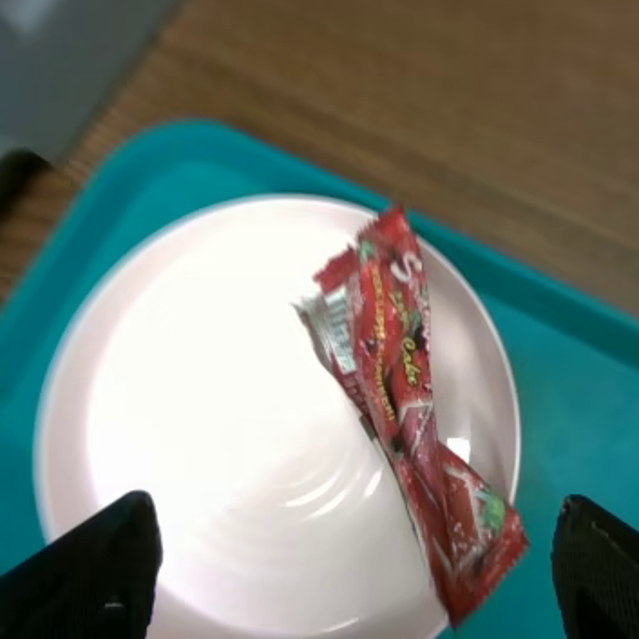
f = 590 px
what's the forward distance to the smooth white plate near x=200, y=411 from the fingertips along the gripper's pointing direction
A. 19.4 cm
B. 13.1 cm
B.
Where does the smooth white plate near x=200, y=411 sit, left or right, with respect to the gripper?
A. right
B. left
B.
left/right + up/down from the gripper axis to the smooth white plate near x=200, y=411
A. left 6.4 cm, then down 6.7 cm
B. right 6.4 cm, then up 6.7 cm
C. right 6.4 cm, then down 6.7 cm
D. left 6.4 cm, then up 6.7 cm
A.
